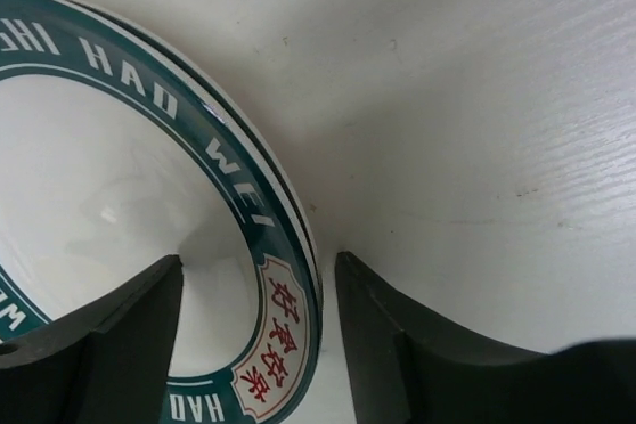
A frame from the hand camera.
the plate at pixel x=98, y=160 horizontal side vs hand: Left.
